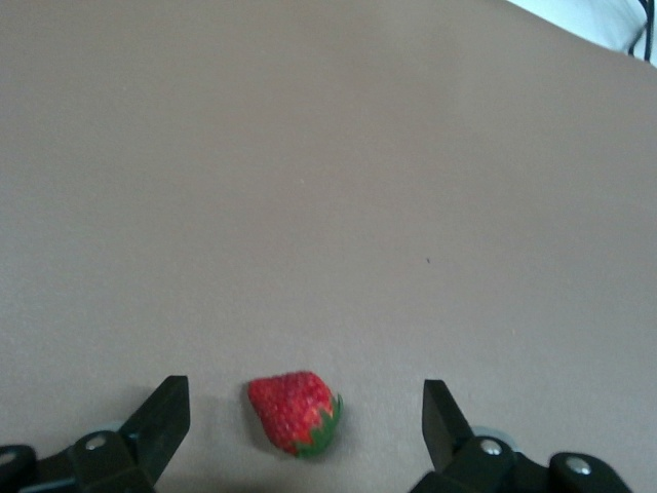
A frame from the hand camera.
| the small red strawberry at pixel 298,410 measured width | 3.1cm. |
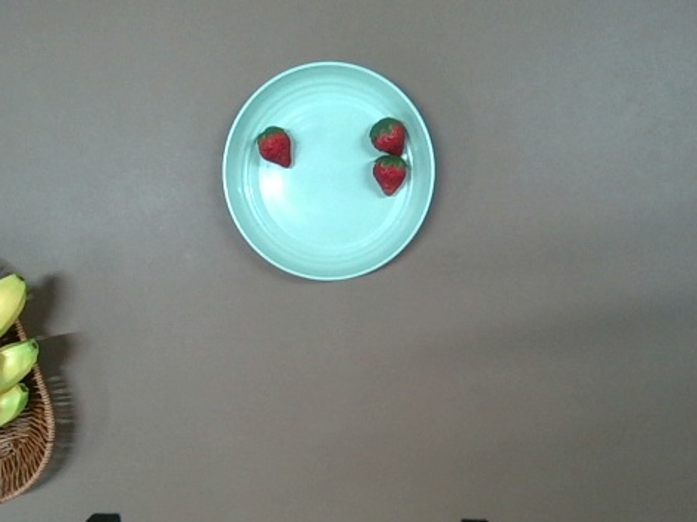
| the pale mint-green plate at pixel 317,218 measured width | 20.0cm. |
